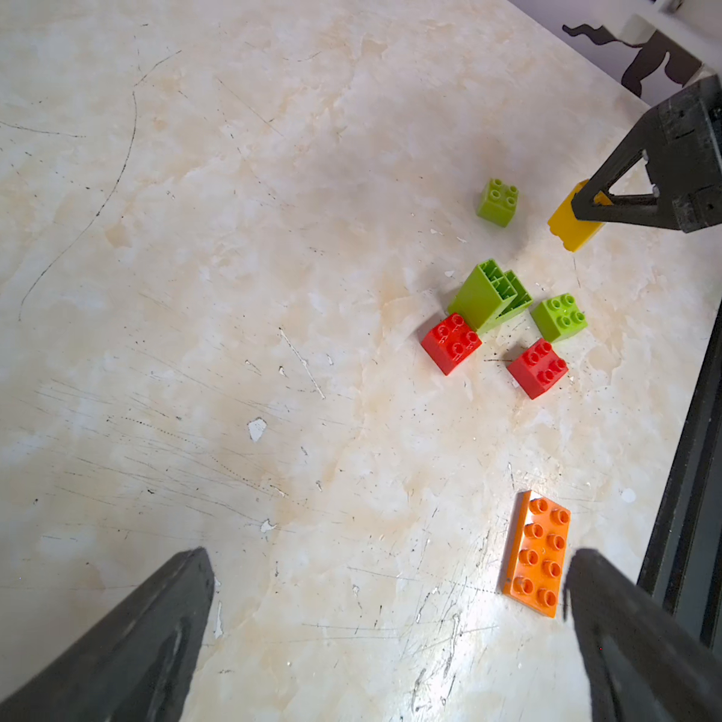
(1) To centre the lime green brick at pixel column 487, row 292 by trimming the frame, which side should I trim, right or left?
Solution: left
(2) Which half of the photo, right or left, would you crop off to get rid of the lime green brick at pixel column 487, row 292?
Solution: right
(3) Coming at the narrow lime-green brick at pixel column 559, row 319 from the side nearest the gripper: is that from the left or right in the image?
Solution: left
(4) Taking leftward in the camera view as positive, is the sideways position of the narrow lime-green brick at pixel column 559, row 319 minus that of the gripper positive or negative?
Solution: negative
